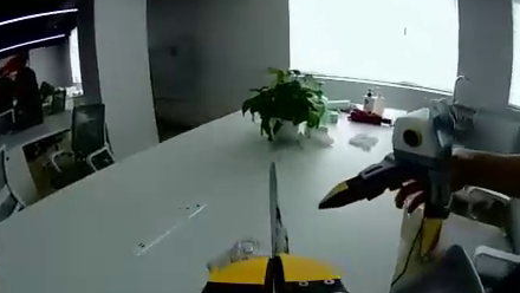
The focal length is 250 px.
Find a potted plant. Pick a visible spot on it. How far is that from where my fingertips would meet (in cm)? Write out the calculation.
Where the fingertips would meet: at (255, 238), depth ≈ 12.4 cm
Potted plant: at (292, 102), depth ≈ 109.9 cm
Forward = object depth − fingertip depth = 109.9 − 12.4 = 97.5 cm
Right of the fingertips ≈ 14.4 cm
Down from the fingertips ≈ -23.1 cm
Straight-line distance = √(forward² + right² + down²) = √(97.5² + 14.4² + (-23.1)²) = 101.2 cm
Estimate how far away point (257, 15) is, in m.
2.568
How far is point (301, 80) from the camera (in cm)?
117.6
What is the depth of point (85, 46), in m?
2.281
